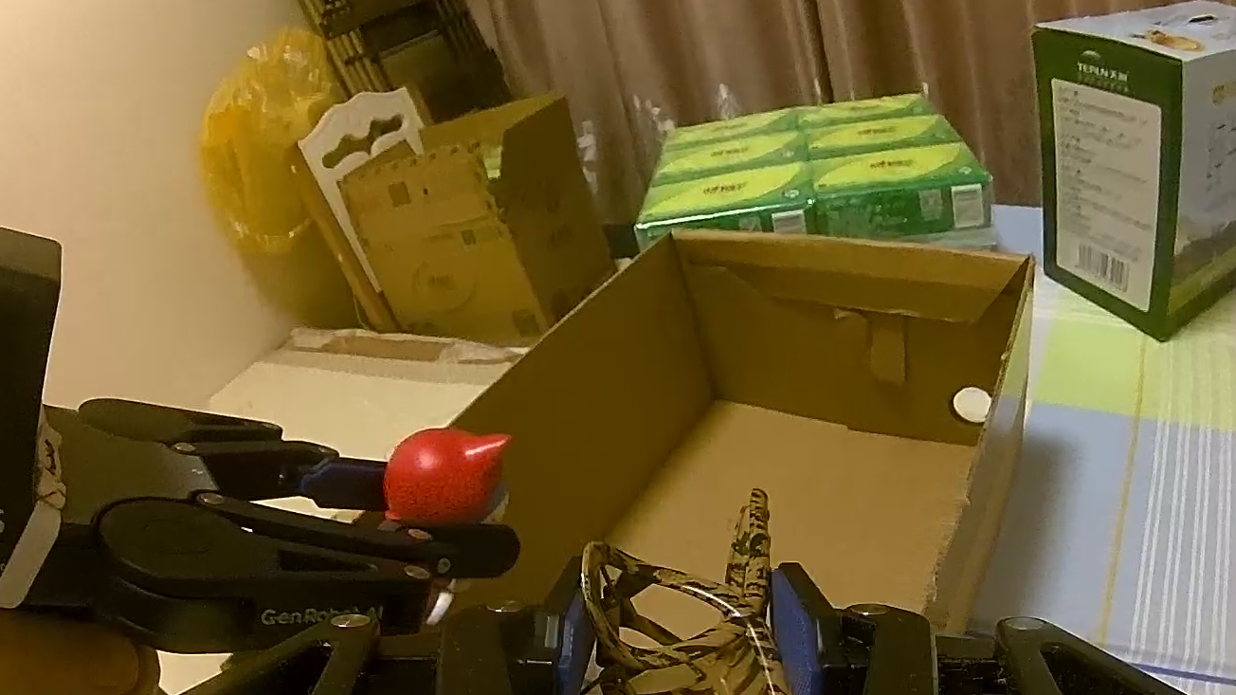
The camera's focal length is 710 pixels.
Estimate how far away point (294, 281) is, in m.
1.493
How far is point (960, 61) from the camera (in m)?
1.260
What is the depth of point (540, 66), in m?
1.708
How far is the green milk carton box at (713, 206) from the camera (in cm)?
53.2
